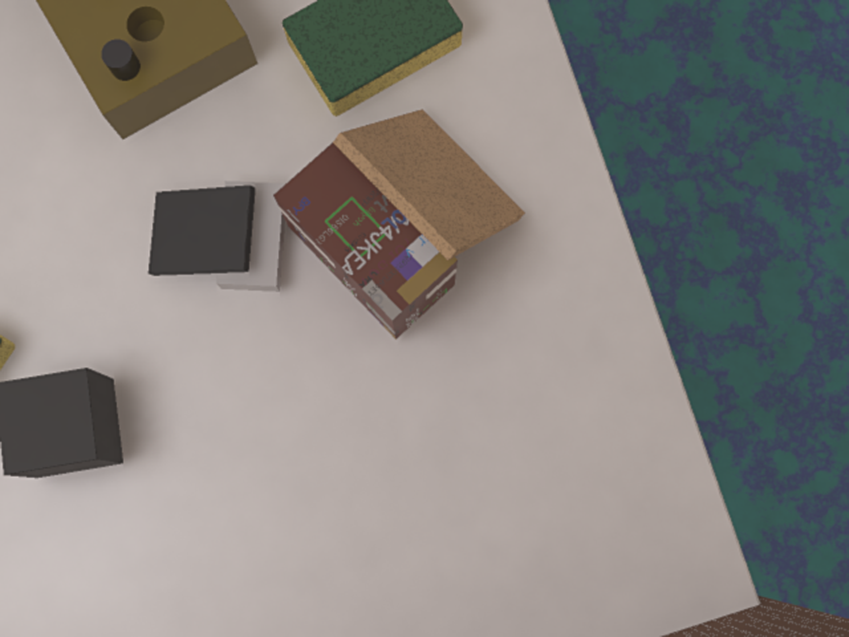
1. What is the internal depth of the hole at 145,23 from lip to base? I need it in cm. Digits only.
2.2
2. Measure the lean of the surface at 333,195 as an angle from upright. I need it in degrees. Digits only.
90
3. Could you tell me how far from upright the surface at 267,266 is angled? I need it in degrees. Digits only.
90
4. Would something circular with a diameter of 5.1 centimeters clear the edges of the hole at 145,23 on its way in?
No
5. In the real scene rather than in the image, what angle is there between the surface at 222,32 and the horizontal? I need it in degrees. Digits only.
0
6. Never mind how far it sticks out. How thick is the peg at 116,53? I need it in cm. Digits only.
2.1
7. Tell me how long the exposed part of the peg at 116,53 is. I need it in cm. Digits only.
2.3
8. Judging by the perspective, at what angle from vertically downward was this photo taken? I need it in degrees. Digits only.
10
